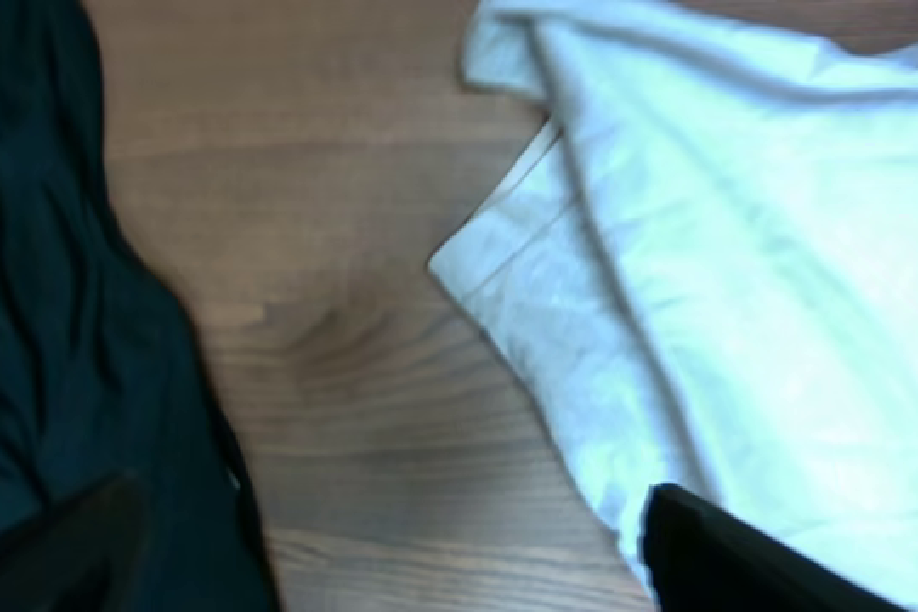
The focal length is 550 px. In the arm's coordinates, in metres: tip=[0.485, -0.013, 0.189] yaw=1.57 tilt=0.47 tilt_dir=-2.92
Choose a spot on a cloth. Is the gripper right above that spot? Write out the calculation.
Cloth: at (689, 266)
Spot straight below the gripper: (439, 374)
Offset right in the picture: about 0.124 m
Offset up in the picture: about 0.056 m
Picture right, in the arm's axes = (cos(yaw), sin(yaw)) = (cos(1.57), sin(1.57)) = (0.001, 1.000)
Picture up, in the arm's axes = (-sin(yaw), cos(yaw)) = (-1.000, 0.001)
Move = offset right * picture right + offset up * picture up = 0.124 * (0.001, 1.000) + 0.056 * (-1.000, 0.001) = (-0.056, 0.124) m
Goal = tip + move = (0.485, -0.013) + (-0.056, 0.124) = (0.429, 0.111) m
Distance to move = sqrt((-0.056)^2 + 0.124^2) = 0.136 m
Lined up (within 0.02 m)? 0.136 >= 0.02, so no
